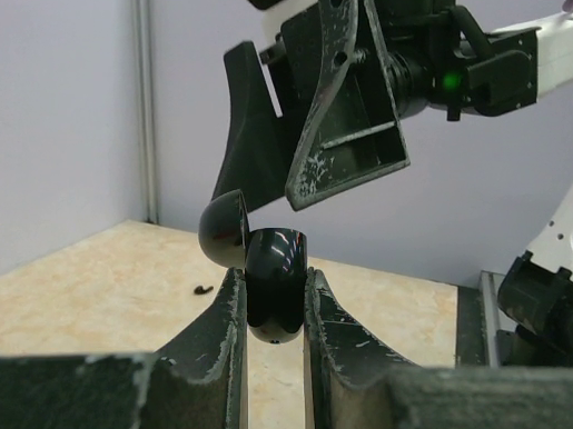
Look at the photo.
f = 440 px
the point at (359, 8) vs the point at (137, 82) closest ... point at (359, 8)
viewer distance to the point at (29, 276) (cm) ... 70
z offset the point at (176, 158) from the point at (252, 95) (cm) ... 71
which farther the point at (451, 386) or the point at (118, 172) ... point at (118, 172)
